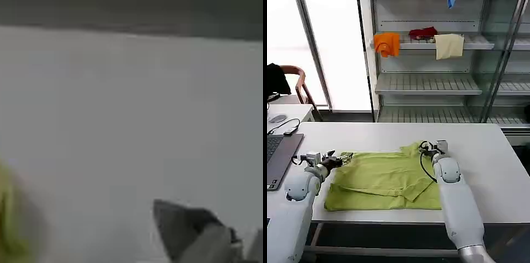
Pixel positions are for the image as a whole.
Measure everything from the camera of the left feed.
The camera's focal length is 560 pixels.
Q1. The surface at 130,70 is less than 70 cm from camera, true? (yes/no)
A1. Yes

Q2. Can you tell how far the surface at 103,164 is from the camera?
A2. 27.3 cm, roughly.

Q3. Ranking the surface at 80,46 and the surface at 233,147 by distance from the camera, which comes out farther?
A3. The more distant is the surface at 80,46.

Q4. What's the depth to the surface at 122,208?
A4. Close to 25.0 cm.

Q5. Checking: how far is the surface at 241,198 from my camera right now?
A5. About 26.4 cm from the camera.

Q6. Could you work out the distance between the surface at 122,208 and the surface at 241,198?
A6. 5.5 cm

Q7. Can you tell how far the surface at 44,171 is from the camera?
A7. Approximately 26.3 cm.

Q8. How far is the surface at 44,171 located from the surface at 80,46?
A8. Straight line: 13.6 cm.

